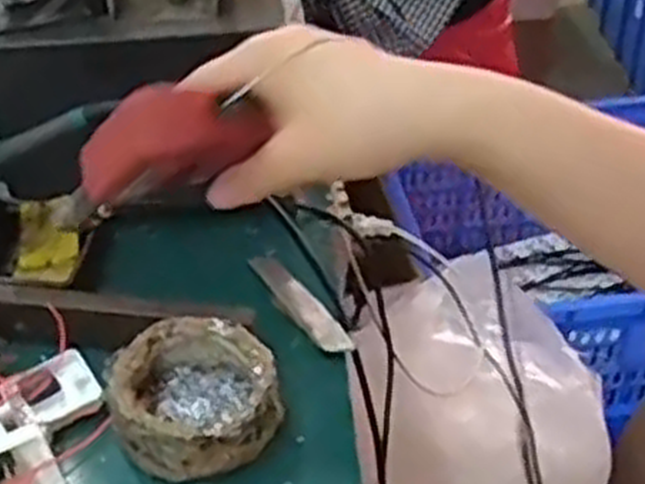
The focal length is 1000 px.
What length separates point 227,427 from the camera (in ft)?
1.649

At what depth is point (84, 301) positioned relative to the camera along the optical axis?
0.580m

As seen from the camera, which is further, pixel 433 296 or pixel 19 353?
pixel 433 296

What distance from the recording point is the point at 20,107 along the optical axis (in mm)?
611

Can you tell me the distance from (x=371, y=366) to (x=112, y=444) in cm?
29.1

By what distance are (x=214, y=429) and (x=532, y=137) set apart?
0.727ft

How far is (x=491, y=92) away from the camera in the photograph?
1.284 ft

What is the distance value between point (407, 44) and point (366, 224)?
572 millimetres

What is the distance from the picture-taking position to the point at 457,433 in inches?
31.41

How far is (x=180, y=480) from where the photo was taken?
1.692 feet

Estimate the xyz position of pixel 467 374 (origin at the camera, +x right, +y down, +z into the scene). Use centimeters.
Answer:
(12.0, 11.0, 81.9)

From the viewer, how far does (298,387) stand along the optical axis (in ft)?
1.846

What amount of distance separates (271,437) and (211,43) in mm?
230

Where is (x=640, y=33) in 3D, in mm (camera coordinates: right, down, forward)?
(599, -392, 1911)

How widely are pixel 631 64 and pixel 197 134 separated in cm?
172.0

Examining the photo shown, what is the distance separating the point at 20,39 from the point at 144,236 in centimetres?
14.6

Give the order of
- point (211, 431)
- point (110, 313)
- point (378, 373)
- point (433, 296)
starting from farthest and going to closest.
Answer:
point (433, 296)
point (378, 373)
point (110, 313)
point (211, 431)

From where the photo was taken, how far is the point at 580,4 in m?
2.239

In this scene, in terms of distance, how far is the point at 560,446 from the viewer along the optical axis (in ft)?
2.763

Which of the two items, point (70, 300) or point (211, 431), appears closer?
point (211, 431)

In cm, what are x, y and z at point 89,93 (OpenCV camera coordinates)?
(-14.1, -8.9, 61.4)

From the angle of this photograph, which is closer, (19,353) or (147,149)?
(147,149)

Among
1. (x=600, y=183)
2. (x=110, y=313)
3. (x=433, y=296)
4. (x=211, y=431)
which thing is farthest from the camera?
(x=433, y=296)
